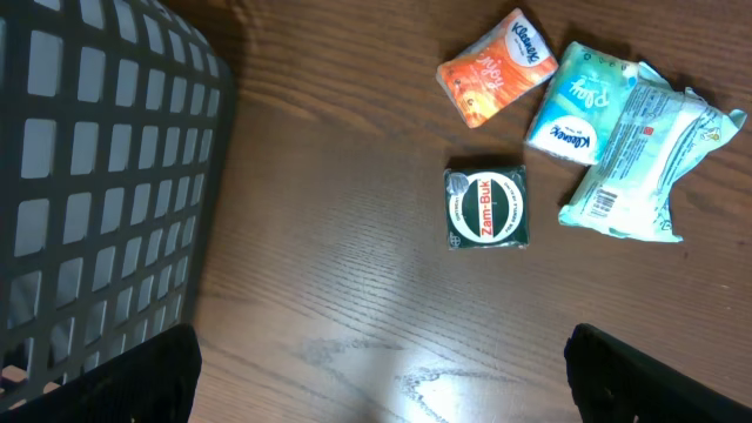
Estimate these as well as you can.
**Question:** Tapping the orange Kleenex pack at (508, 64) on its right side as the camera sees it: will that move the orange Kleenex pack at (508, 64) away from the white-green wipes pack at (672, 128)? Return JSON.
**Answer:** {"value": "yes"}

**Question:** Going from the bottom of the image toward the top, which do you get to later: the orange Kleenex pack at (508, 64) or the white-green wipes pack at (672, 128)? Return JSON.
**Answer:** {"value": "the orange Kleenex pack"}

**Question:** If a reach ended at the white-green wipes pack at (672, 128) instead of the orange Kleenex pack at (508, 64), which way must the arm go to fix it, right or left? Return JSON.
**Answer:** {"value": "left"}

